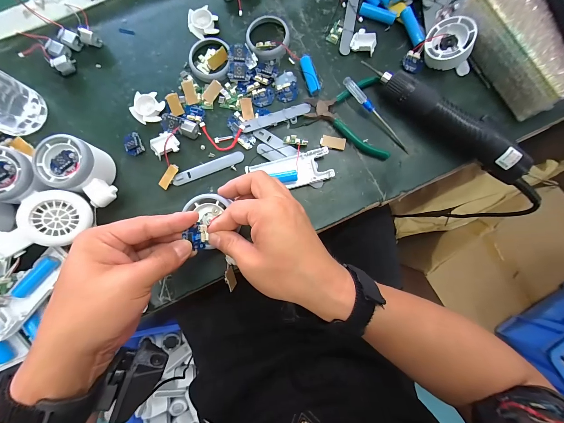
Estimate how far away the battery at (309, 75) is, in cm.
32.0
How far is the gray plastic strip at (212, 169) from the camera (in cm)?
31.3
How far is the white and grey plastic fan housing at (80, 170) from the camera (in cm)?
28.6
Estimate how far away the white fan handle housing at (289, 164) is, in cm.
30.7
